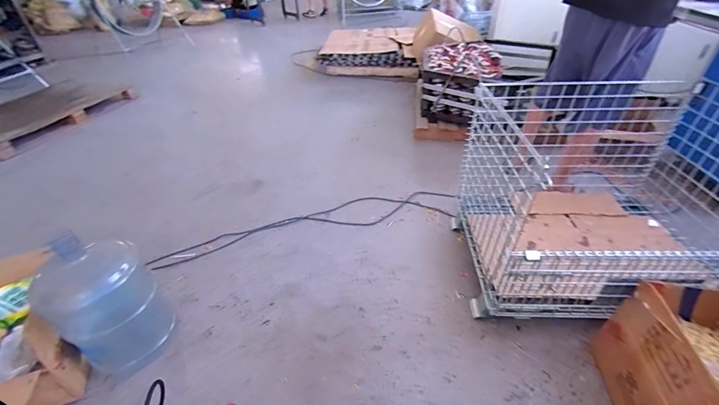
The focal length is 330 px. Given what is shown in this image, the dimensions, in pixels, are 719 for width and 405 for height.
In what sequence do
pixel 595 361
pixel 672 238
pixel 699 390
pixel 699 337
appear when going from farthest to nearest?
pixel 672 238 > pixel 595 361 > pixel 699 337 > pixel 699 390

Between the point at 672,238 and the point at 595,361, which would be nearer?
the point at 595,361

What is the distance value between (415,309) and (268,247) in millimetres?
673

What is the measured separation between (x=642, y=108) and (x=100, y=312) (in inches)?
73.61

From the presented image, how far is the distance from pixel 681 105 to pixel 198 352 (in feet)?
6.192

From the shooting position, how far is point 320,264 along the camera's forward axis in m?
1.339

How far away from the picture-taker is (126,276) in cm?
90.4

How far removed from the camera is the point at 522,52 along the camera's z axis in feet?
7.189

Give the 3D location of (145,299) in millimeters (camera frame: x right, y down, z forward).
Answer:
(-632, 287, 968)

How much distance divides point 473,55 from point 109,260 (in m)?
2.200

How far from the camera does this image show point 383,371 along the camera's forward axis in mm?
994

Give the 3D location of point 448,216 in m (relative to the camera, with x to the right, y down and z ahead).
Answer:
(0.413, 0.064, 1.516)

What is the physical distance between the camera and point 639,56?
109.1 cm

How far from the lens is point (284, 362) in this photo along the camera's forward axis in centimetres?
103.7

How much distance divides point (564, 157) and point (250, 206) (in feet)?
4.888

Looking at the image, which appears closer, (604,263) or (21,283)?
(604,263)

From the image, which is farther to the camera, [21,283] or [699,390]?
[21,283]

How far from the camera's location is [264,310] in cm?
117.9

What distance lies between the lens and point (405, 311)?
1.158m

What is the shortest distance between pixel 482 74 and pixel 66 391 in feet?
7.051

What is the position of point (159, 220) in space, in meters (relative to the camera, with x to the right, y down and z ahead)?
(-0.981, 0.087, 1.609)

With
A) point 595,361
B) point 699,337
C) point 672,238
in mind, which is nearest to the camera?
point 699,337

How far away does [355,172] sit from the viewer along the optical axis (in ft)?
6.554
